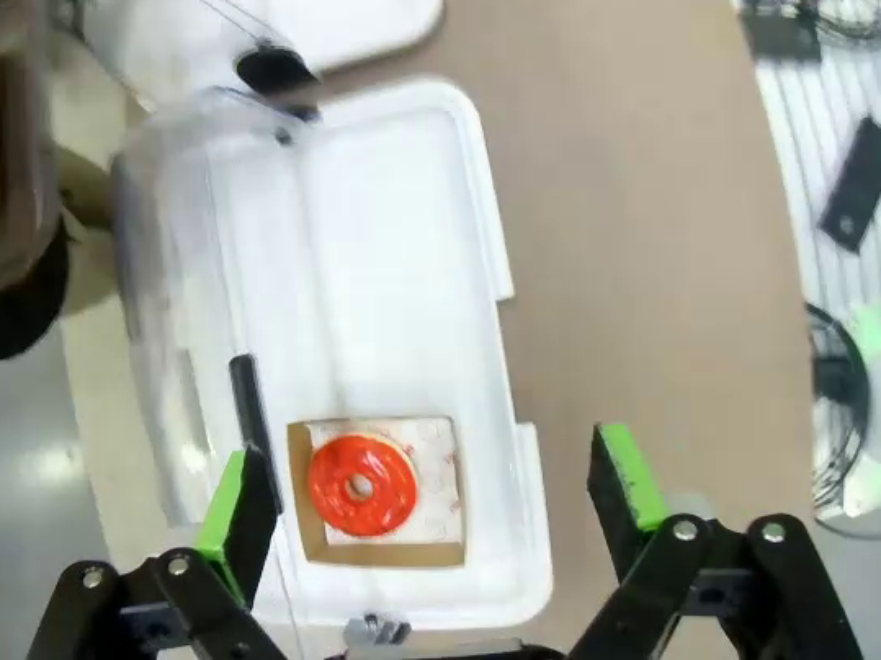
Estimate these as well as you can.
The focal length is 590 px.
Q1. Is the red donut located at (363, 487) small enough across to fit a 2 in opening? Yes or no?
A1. No.

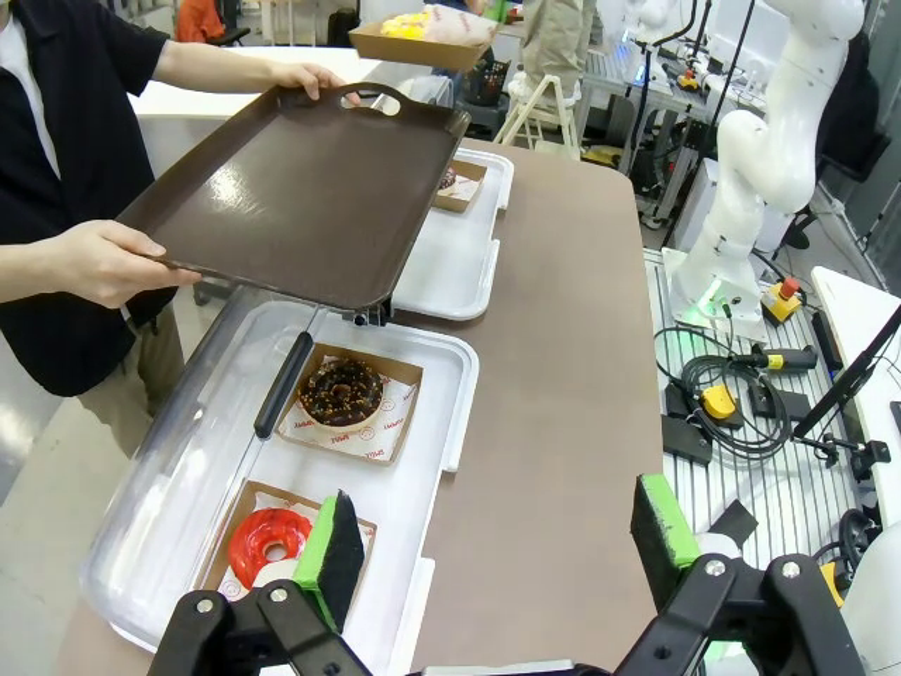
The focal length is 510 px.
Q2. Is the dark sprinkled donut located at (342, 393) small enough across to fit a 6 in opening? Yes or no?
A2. Yes.

